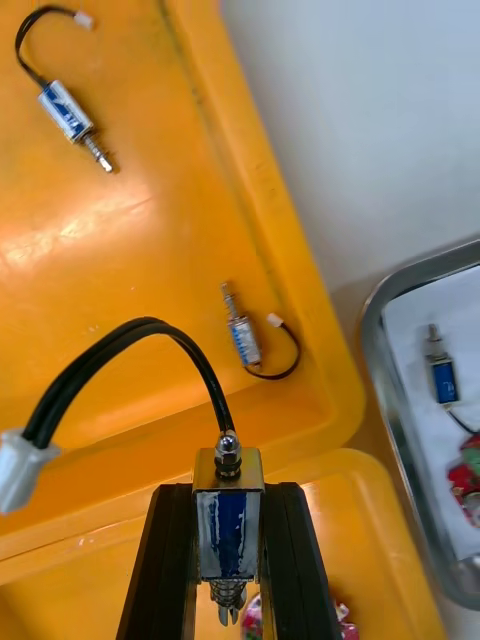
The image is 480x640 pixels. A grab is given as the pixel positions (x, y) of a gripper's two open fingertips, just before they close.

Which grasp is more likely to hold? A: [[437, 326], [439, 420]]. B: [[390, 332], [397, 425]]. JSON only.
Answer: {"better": "A", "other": "misses"}

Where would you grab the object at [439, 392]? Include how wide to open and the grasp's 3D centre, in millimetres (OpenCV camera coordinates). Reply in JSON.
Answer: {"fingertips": [[409, 380], [466, 369]], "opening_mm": 37, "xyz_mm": [135, 42, 254]}

